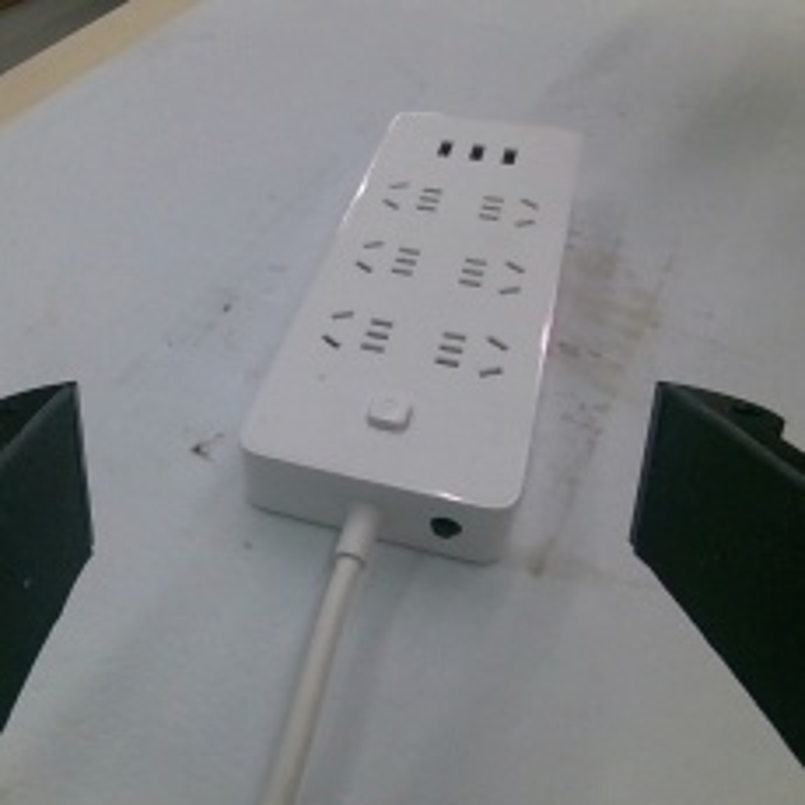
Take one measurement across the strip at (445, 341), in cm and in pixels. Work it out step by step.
Actual size ≈ 8.5 cm
Edges: (296, 317), (545, 357)
Size in the image = √((545 − 296)² + (357 − 317)²) = 252 px
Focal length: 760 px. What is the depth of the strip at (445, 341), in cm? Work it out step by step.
Distance = focal length × actual size / size in the image = 760 × 8.5 / 252 = 25.6 cm
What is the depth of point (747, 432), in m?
0.085
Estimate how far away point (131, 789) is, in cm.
19.6
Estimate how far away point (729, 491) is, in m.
0.086
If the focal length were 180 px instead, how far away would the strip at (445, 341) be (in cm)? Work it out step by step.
Distance = focal length × actual size / size in the image = 180 × 8.5 / 252 = 6.1 cm
